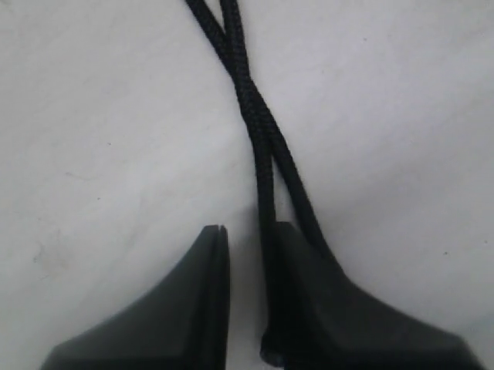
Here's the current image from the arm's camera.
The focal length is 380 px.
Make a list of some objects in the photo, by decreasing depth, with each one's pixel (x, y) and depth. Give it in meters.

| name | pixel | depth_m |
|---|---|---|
| black cord | [233, 26] | 0.145 |
| black cord | [311, 230] | 0.137 |

